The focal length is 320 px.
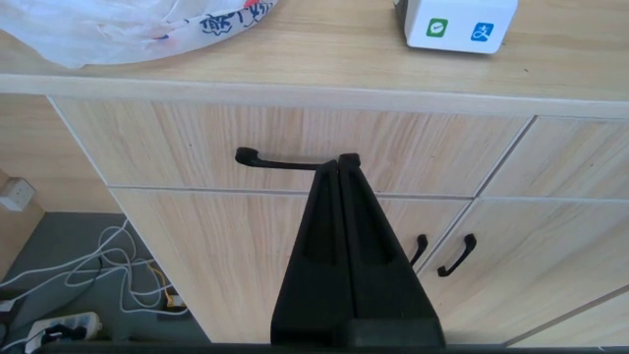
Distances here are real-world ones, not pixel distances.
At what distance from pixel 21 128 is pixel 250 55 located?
1.015m

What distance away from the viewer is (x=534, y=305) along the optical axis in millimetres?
743

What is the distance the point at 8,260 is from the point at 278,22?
1334mm

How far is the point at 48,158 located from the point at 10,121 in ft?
0.492

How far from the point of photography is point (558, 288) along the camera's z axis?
664 mm

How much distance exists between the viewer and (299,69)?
28.4 centimetres

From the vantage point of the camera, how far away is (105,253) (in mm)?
1153

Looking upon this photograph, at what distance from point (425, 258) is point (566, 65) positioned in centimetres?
32.4

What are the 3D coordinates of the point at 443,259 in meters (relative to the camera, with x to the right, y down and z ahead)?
(0.207, 0.125, 0.535)

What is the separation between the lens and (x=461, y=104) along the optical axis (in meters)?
0.290

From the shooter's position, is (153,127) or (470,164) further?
(470,164)

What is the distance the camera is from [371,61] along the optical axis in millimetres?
300

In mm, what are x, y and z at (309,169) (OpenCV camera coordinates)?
(-9, -14, 328)

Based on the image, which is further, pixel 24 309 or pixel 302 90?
pixel 24 309

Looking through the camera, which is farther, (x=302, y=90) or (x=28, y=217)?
(x=28, y=217)

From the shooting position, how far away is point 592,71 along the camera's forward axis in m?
0.322

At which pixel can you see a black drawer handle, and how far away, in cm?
(284, 165), 32.3 cm

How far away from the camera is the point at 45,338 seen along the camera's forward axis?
37.29 inches
